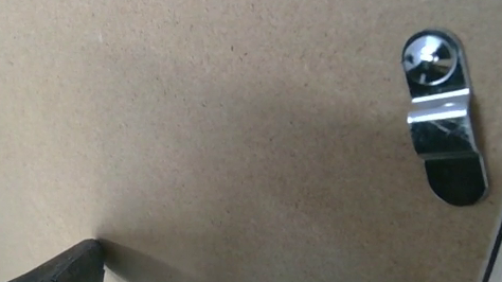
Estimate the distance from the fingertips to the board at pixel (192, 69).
7 centimeters
